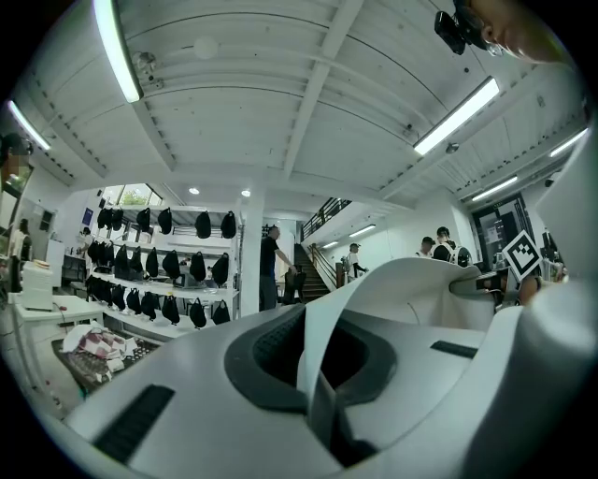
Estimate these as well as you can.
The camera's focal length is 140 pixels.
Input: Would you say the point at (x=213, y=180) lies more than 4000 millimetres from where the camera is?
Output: No.
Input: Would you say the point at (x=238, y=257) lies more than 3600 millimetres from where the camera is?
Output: No.
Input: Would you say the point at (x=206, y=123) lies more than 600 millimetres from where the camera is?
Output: Yes.
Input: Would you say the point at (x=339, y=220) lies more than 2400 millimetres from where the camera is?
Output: Yes.
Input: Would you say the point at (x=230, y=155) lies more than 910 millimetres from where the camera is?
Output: Yes.
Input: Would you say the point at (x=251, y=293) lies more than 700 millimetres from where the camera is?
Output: Yes.
